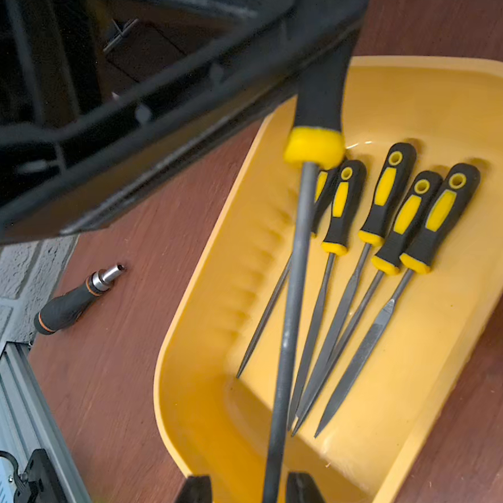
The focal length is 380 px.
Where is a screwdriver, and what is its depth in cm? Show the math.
Pixel: (460, 186)
Edges: (317, 435), (471, 165)
Apparent size = sqrt((471 - 317)**2 + (435 - 165)**2) = 311 px
Physical size ~ 17.4 cm
Distance = focal length * physical size / apparent size = 380 * 17.4 / 311 = 21.3 cm
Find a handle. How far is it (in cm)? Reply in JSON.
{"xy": [399, 162], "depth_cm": 23.6}
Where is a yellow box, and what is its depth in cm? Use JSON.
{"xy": [464, 108], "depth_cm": 20.0}
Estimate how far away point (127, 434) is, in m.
0.368
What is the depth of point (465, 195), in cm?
21.3
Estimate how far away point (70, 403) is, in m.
0.446
